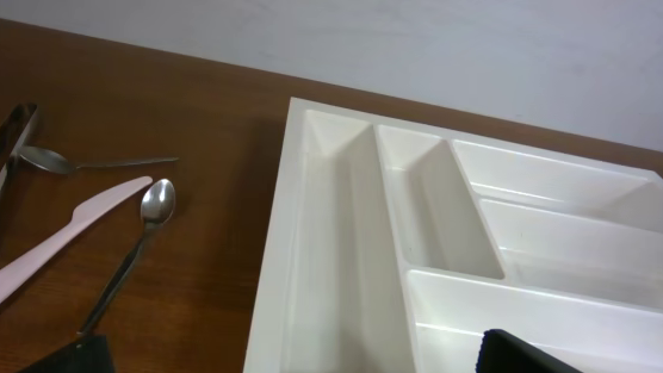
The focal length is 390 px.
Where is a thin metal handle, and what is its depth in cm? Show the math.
Location: (112, 287)
Endpoints: (82, 334), (148, 233)
Apparent span = √((148 − 82)² + (334 − 233)²) = 121 px
Physical span ≈ 8.8 cm
Depth = focal length × physical span / apparent span = 390 × 8.8 / 121 = 28.4 cm
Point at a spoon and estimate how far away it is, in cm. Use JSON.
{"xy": [157, 204], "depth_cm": 30.7}
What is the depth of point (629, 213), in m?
0.442
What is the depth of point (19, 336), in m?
0.225
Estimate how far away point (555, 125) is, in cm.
62.9
